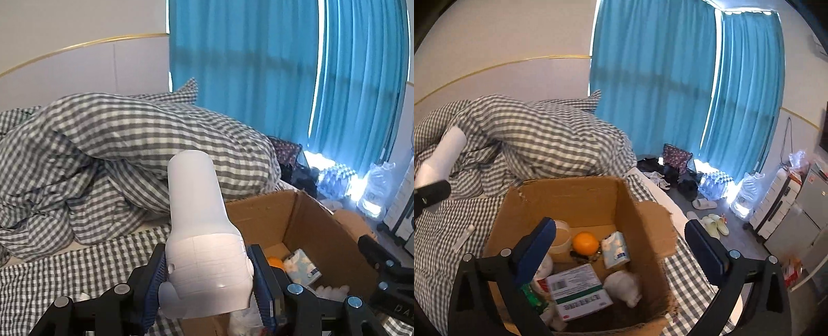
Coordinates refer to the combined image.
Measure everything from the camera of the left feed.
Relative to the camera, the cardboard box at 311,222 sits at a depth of 13.9 inches.
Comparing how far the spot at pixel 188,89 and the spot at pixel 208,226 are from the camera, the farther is the spot at pixel 188,89.
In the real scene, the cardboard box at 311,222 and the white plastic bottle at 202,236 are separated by 13.1 inches, point to point.
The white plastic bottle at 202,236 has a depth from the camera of 3.7 inches.
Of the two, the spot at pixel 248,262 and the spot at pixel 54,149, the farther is the spot at pixel 54,149.
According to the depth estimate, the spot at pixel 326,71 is 69.6 inches from the camera.
